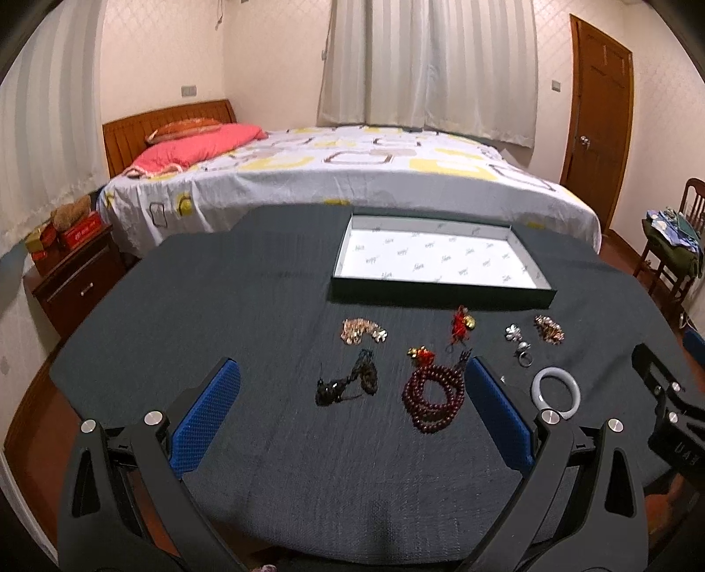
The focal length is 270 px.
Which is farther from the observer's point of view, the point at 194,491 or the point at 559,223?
the point at 559,223

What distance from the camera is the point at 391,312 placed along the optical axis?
1.101ft

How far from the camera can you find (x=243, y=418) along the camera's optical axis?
22.1cm

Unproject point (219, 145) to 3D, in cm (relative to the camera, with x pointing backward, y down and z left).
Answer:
(-115.2, -71.9, 69.2)

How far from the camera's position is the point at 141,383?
0.770 feet

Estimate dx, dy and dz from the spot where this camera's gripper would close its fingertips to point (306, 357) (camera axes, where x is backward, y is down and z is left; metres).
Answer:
(-0.153, 0.043, 0.050)

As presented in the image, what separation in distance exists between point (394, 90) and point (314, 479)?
81.33 inches

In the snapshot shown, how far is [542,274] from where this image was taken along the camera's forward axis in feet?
1.154

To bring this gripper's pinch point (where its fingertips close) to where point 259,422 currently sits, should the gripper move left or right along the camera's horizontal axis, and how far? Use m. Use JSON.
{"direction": "left", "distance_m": 0.087}

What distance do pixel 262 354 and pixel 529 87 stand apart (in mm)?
2300

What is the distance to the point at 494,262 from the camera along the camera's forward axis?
42.3 cm

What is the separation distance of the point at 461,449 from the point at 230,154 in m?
1.353

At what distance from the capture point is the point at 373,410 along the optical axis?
232 millimetres

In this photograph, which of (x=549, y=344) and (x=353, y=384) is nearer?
(x=353, y=384)

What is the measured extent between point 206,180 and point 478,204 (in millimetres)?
826

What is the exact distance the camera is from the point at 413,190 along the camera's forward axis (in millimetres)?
662

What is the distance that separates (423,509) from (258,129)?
1.881m

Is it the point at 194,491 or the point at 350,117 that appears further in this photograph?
the point at 350,117

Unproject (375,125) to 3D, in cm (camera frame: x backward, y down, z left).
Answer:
(-172.4, -115.5, -16.2)

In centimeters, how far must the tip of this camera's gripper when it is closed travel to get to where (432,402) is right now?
14.9

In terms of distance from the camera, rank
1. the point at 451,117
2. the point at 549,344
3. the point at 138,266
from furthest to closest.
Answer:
the point at 451,117, the point at 138,266, the point at 549,344

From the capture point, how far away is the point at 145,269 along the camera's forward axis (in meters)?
0.433

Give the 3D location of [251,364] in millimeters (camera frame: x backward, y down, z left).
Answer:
(-272, 87, 111)

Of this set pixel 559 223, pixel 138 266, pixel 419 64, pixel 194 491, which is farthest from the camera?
pixel 419 64

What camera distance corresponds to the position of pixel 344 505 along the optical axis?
0.527ft

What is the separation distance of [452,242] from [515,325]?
22.2cm

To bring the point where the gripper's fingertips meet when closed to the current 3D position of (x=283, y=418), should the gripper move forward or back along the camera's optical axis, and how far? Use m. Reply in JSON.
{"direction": "forward", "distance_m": 0.094}
